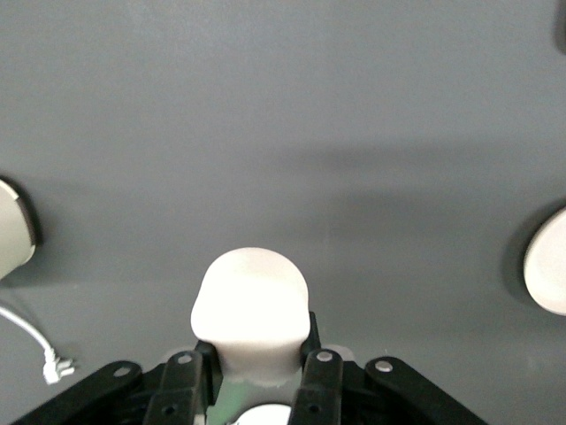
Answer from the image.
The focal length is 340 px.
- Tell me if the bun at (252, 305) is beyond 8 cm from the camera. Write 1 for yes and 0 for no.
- 1
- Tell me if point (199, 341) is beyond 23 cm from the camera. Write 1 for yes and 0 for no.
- 0
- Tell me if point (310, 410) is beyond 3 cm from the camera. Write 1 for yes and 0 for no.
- 1
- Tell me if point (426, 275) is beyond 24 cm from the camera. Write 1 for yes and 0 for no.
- 1
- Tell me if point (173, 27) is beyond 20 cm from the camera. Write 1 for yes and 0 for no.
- 1
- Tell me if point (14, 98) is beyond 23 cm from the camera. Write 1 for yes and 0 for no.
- 1
